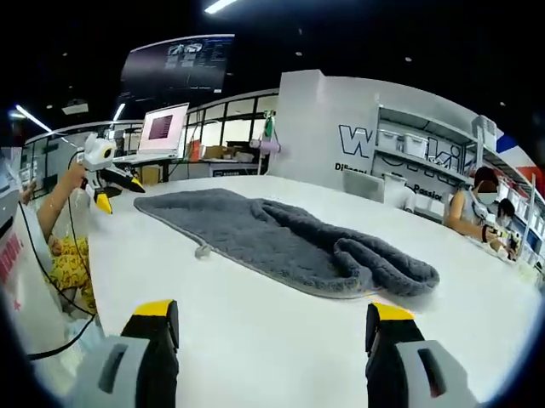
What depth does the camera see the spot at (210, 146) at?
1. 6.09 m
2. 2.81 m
2. 2.81 m
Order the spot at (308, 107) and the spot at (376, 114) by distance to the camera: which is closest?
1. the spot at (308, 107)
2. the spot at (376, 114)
2. the spot at (376, 114)
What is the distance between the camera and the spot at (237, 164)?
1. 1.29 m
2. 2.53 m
2. 2.53 m
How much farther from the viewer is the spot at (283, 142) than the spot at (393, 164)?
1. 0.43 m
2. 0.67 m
2. 0.67 m
